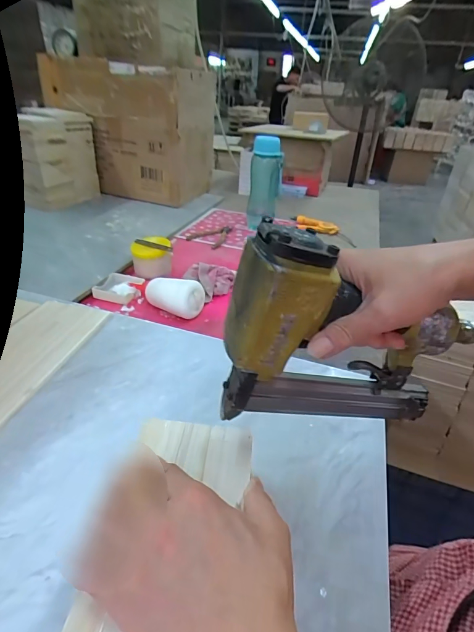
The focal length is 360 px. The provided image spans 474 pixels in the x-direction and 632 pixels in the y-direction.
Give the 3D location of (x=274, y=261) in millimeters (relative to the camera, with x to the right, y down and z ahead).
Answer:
(23, -34, 227)

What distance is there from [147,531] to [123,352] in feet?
1.06

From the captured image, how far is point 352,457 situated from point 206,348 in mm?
240

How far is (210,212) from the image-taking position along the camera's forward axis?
112.7 centimetres

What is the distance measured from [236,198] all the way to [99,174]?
46.4 cm

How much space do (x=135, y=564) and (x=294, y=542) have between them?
158 mm

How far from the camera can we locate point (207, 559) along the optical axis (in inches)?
7.84

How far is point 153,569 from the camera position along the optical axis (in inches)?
7.94

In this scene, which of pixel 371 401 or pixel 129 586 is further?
pixel 371 401

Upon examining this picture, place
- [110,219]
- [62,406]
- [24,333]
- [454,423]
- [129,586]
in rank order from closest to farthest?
[129,586] < [62,406] < [24,333] < [454,423] < [110,219]

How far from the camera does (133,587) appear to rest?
0.665ft

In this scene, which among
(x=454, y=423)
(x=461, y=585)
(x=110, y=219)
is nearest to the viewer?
(x=461, y=585)

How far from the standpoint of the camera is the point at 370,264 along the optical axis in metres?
0.27

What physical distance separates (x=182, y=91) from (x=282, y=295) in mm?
958

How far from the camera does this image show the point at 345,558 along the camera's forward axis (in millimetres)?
305

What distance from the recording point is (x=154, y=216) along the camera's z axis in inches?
40.32

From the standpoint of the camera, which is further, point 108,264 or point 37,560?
point 108,264

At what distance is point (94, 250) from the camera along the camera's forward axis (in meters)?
0.81

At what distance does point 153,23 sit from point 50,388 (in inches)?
49.69

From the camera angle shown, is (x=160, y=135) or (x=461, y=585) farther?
(x=160, y=135)

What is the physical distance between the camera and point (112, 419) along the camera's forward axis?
409 mm

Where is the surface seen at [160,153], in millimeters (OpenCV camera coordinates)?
(-220, -465, 1038)

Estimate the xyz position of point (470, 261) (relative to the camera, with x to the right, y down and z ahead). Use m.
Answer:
(0.161, -0.037, 0.250)
